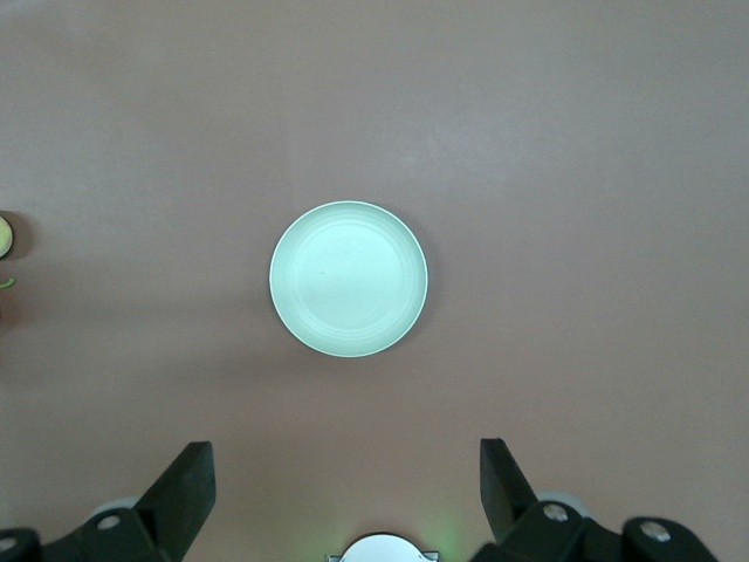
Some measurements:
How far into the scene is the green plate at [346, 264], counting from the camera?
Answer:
Approx. 65.3 cm.
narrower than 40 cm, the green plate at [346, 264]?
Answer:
Yes.
